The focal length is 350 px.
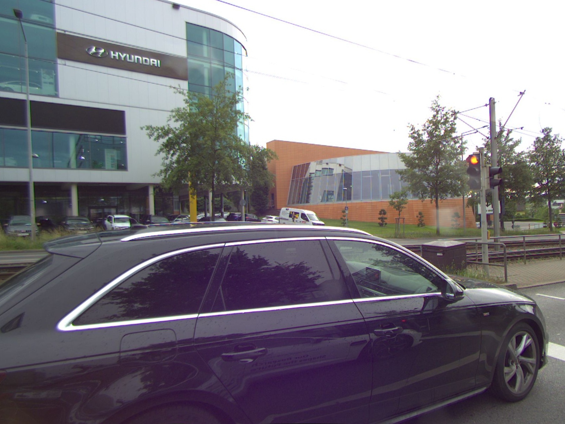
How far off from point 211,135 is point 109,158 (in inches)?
530

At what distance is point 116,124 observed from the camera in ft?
104

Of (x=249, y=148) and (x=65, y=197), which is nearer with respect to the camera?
(x=249, y=148)

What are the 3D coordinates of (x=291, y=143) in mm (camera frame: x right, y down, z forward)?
(1738, -12351, 65377)

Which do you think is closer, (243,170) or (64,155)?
(243,170)

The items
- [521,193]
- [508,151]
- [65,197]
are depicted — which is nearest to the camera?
[65,197]

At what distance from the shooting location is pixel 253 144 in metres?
26.6

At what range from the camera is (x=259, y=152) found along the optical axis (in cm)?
2628

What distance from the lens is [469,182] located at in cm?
797

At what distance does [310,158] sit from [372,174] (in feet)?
40.6

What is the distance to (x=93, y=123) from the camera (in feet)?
101

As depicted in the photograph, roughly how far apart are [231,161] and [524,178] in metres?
35.9

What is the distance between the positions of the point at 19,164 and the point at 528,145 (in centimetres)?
5852

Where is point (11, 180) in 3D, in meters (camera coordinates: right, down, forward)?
(-25.39, -2.87, 34.60)

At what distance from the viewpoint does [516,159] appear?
131 feet

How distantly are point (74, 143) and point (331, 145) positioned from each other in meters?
49.5

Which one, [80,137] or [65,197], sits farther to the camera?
[65,197]

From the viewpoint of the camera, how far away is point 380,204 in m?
52.1

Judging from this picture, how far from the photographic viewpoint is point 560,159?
44.0 m

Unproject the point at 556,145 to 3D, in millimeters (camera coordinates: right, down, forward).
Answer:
(38648, -9038, 46540)

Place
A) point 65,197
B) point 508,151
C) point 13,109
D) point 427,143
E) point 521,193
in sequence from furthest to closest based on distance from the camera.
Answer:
point 521,193 > point 508,151 > point 65,197 > point 427,143 > point 13,109

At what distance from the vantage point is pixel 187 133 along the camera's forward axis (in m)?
24.3

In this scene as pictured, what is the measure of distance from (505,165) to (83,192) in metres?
52.1
